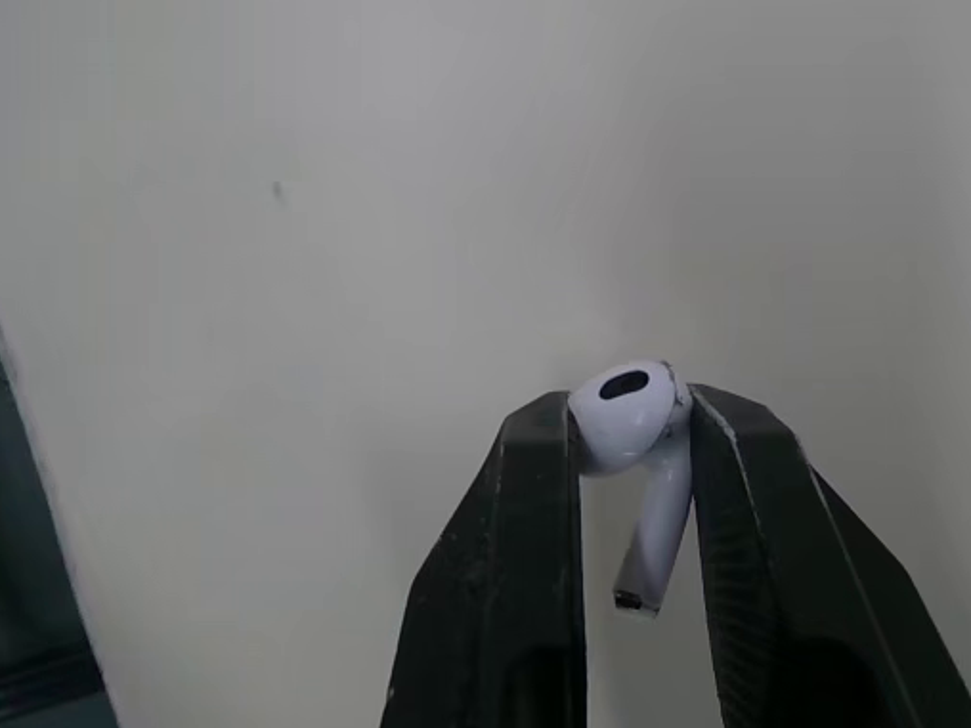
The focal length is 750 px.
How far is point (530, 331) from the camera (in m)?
0.122
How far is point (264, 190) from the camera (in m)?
0.126
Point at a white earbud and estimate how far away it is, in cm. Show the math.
Location: (633, 409)
Edge pixels: (623, 365), (666, 590)
Size in pixels = sqrt((666 - 623)^2 + (590 - 365)^2) = 229 px
Actual size ≈ 2.8 cm
Depth = focal length * actual size / size in pixels = 750 * 2.8 / 229 = 9.2 cm
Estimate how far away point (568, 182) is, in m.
0.122
